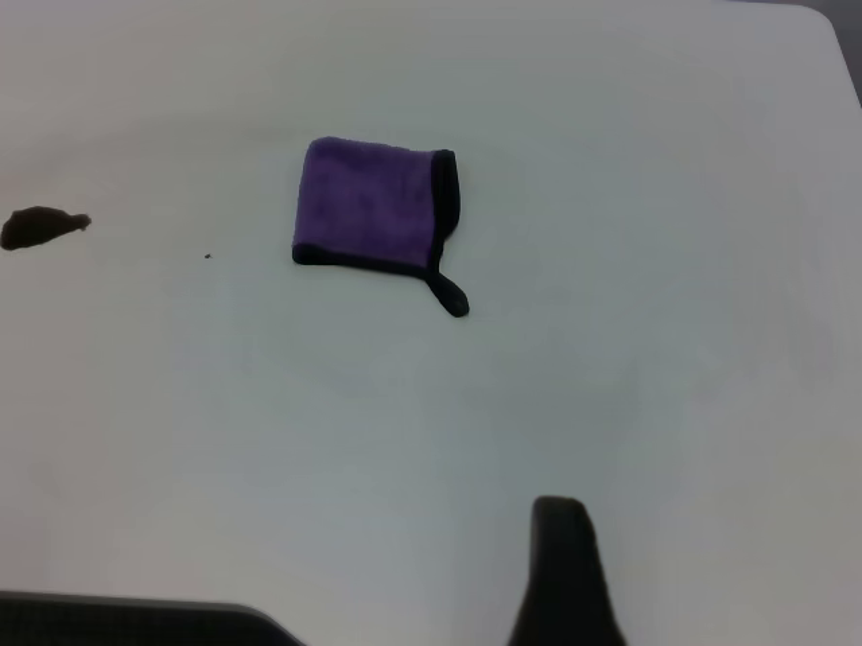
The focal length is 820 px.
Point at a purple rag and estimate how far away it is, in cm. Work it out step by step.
Position in the image: (379, 209)
Edges: (296, 215), (450, 233)
Size in the image = sqrt((450 - 296)^2 + (233 - 215)^2) = 155 px
Real size ≈ 11.5 cm
Distance = focal length * real size / size in the image = 820 * 11.5 / 155 = 60.8 cm
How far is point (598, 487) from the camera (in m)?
0.505
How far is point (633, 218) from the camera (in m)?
0.625
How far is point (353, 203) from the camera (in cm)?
61.6
